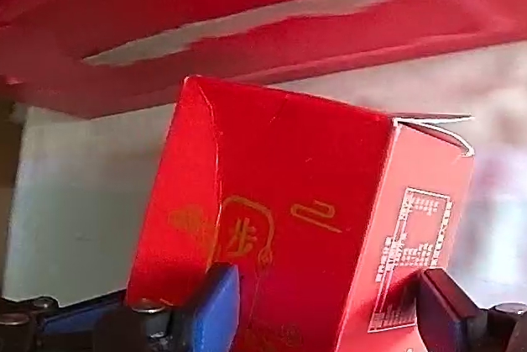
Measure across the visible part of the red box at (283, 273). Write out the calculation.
Real size ≈ 6.3 cm
Opposite edges: (141, 236), (412, 307)
Size in pixels = √((412 - 141)² + (307 - 236)²) = 280 px
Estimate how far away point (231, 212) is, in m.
0.131
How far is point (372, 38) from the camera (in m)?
0.184
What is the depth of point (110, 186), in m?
0.290
